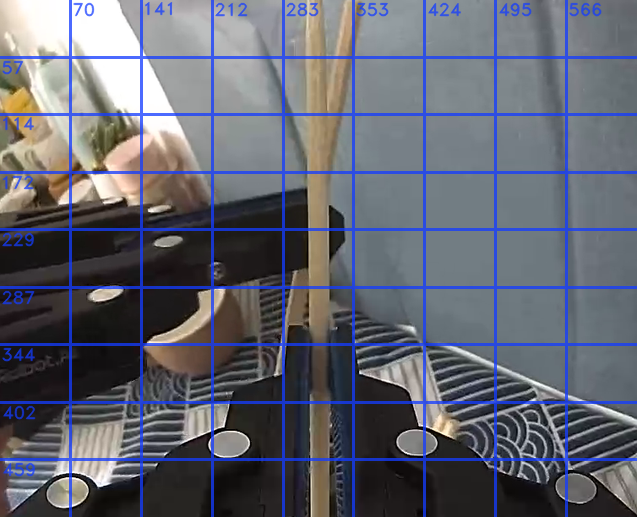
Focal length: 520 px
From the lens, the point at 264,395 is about 0.098 m away.
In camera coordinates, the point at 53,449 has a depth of 0.464 m.
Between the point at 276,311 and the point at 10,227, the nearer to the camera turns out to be the point at 10,227.
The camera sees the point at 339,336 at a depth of 0.119 m.
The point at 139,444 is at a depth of 0.446 m.
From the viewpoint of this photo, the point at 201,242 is 0.132 m away.
